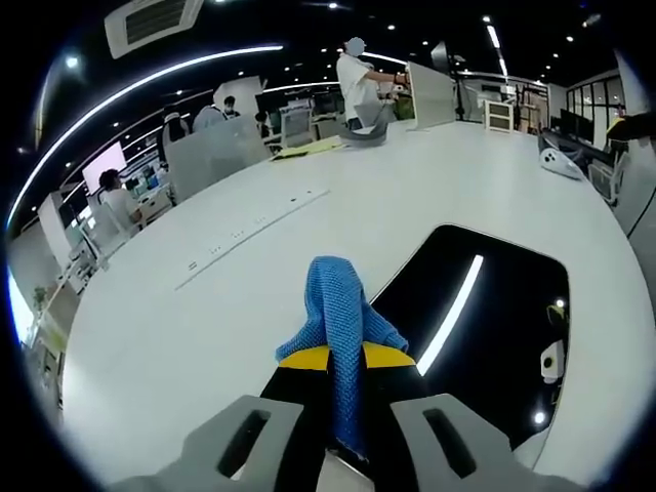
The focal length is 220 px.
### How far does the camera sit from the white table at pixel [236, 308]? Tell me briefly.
181 mm, roughly.

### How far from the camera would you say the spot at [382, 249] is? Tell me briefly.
212 mm, roughly.

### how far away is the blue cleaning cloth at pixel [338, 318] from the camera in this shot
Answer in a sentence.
It's about 112 mm away.

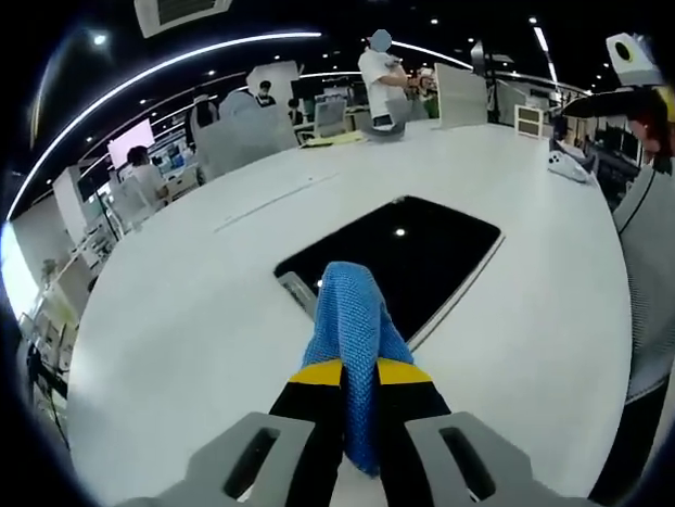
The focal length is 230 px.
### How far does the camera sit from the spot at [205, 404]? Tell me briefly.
131 mm, roughly.

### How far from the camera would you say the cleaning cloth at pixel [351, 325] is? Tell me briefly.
114 mm, roughly.

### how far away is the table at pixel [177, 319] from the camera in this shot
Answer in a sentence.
It's about 214 mm away.

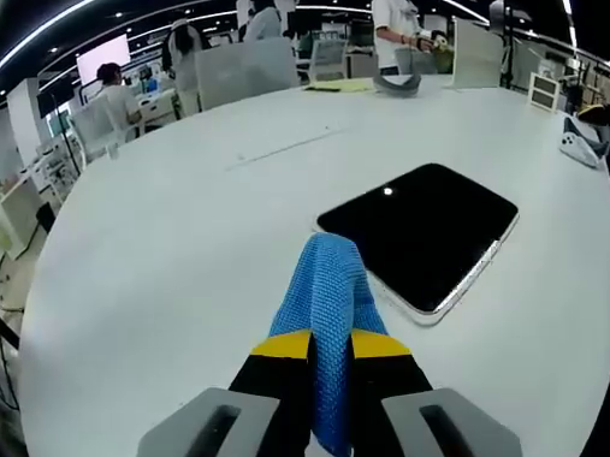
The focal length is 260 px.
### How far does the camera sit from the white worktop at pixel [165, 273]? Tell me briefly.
246 mm, roughly.

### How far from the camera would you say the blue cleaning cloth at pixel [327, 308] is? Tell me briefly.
111 mm, roughly.

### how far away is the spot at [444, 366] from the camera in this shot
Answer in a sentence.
It's about 144 mm away.

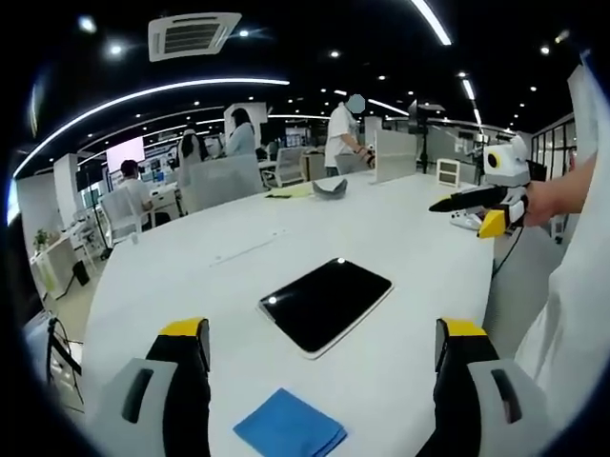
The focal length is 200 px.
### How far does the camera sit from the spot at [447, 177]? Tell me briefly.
1235 mm, roughly.

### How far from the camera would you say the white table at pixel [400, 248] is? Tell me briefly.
517 mm, roughly.

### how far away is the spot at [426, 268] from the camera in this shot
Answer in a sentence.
It's about 421 mm away.

